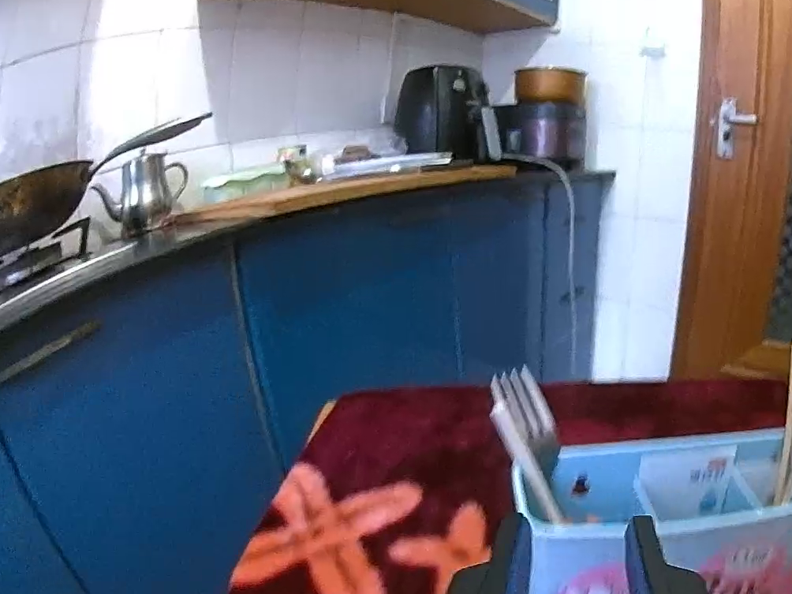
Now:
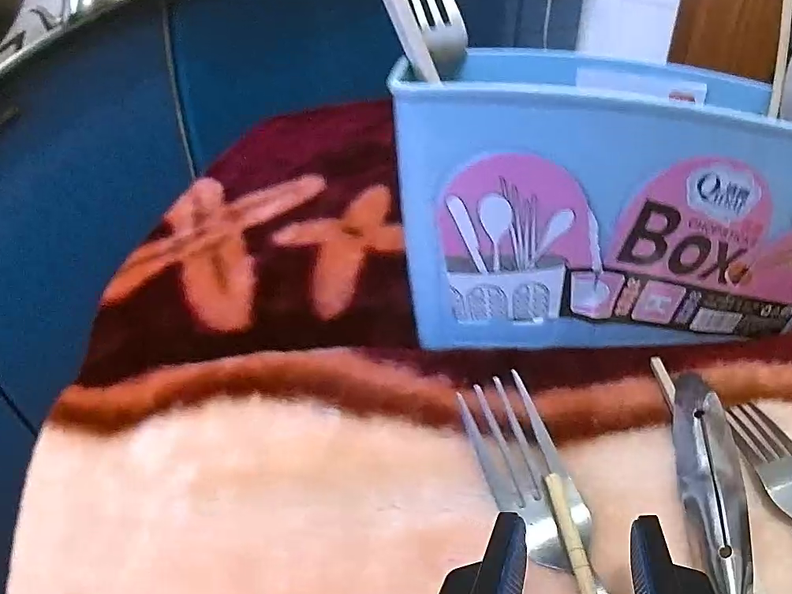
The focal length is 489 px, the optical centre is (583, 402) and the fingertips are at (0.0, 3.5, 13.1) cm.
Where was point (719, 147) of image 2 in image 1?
[746, 535]
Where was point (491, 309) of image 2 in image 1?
out of view
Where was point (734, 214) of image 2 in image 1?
[758, 567]
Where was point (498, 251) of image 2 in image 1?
out of view
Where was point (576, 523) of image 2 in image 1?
out of view
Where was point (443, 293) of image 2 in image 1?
out of view
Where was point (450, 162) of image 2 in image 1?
[569, 571]
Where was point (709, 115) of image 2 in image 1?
[738, 521]
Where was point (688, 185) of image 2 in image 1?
[726, 560]
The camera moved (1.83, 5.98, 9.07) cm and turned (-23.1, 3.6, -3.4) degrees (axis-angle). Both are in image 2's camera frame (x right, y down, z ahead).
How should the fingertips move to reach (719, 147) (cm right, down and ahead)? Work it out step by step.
Match in image 1: (746, 535)
Lens distortion: too large to triangulate
Estimated depth ≈ 13.9 cm
Right of the camera ≈ 4.4 cm
Down from the camera ≈ -8.3 cm
From the fingertips = (right, down, depth) − fingertips = (4.4, -8.3, 13.9) − (0.0, 3.5, 13.1) = (4.4, -11.8, 0.8) cm
Between the fingers? no
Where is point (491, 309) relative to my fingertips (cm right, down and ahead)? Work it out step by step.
Match in image 1: out of view, so can't triangulate
Estimated depth ≈ 18.1 cm
Right of the camera = (x − centre x) × depth ÷ focal length = (491 − 583) × 18.1 ÷ 489 = -3.4 cm
Down from the camera = (y − centre y) × depth ÷ focal length = (309 − 402) × 18.1 ÷ 489 = -3.4 cm
From the fingertips = (right, down, depth) − fingertips = (-3.4, -3.4, 18.1) − (0.0, 3.5, 13.1) = (-3.4, -6.9, 5.0) cm
Between the fingers? no
